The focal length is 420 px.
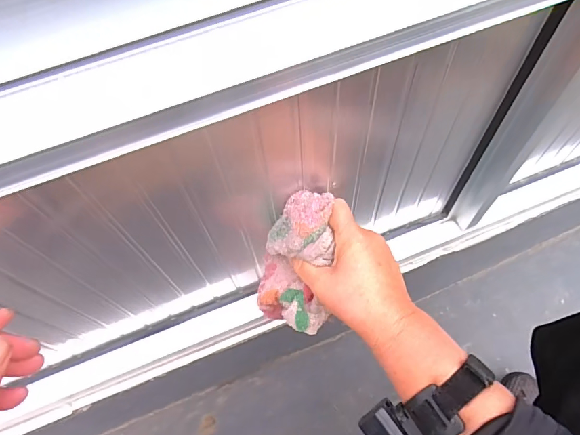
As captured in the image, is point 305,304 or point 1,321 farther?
point 305,304

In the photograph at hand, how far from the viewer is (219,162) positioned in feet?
2.959

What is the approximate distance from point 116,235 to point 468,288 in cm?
65.9

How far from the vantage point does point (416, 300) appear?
2.189ft

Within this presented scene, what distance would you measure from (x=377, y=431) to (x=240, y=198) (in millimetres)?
674

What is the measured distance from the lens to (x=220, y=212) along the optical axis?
942mm

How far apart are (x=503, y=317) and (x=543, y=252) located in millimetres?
130

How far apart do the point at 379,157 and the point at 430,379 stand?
396 mm

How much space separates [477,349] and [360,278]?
421 mm

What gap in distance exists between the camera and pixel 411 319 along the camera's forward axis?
32.2 cm

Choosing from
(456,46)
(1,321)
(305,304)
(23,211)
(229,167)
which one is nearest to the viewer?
(1,321)

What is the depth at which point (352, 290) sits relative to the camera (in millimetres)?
332

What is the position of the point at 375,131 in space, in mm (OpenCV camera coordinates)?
(124, -124, 602)

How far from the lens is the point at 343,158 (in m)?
0.639

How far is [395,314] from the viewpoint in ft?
1.051

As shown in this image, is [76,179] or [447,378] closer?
[447,378]

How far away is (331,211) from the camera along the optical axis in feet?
1.190

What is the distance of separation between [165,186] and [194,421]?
46.5 cm

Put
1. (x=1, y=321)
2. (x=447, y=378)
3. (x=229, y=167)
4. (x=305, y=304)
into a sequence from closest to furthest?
(x=1, y=321), (x=447, y=378), (x=305, y=304), (x=229, y=167)

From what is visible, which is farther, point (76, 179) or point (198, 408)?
point (76, 179)

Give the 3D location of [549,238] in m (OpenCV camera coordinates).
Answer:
(0.432, 0.034, 0.690)

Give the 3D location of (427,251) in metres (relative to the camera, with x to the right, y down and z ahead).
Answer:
(0.184, 0.046, 0.558)

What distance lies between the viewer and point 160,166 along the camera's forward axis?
0.849 m
